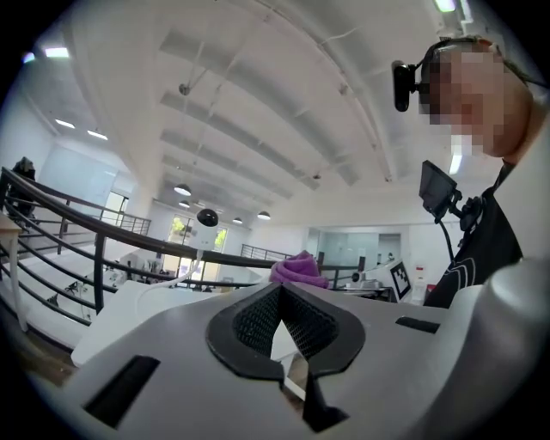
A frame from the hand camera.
**Question:** Which sits in front relative to the camera, the spot at pixel (261, 180) or the spot at pixel (247, 122)?
**Answer:** spot at pixel (247, 122)

**Question:** Where along the depth axis is the spot at pixel (275, 147), counting from the camera, in meters? Number only.
**Answer:** 3.64

**Question:** is the spot at pixel (367, 169) more distant from the lens than the spot at pixel (219, 270)
**Answer:** no

**Question:** What's the distance from my viewpoint to the spot at pixel (376, 183), in meters? Number only.
**Answer:** 3.62

**Question:** What depth does the camera see the spot at pixel (375, 214) at, in meters? Number only.
**Answer:** 3.47

